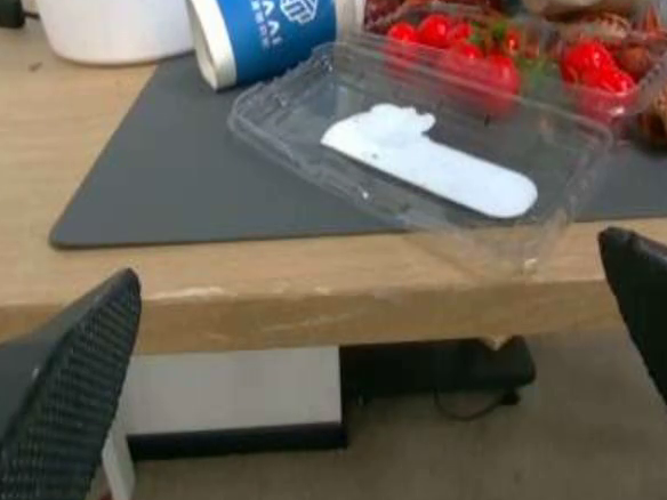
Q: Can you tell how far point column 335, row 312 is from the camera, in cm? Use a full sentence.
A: From the lens, point column 335, row 312 is about 22.1 cm away.
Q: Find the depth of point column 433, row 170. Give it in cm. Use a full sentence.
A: Point column 433, row 170 is at a depth of 27.8 cm.
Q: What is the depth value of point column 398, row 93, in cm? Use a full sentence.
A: From the lens, point column 398, row 93 is about 33.0 cm away.
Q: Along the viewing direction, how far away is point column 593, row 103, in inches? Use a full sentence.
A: Relative to the camera, point column 593, row 103 sits at a depth of 10.9 in.
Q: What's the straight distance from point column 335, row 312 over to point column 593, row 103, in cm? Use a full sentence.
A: From point column 335, row 312 to point column 593, row 103 it is 15.9 cm.
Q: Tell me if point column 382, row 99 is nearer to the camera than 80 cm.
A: Yes.
